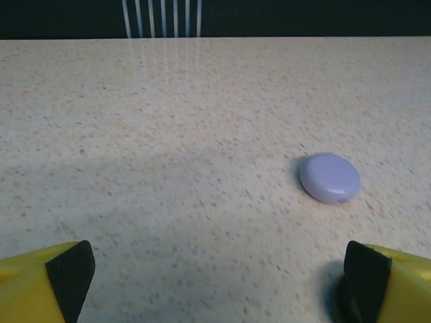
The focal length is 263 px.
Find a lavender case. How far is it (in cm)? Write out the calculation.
Position in the image: (329, 177)
Edges: (299, 178), (360, 178)
Size in pixels = 360 − 299 = 61 px
Physical size ≈ 4.9 cm
Depth = focal length × physical size / size in pixels = 263 × 4.9 / 61 = 21.1 cm
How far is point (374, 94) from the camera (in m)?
0.351
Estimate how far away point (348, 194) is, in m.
0.209
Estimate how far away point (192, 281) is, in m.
0.168
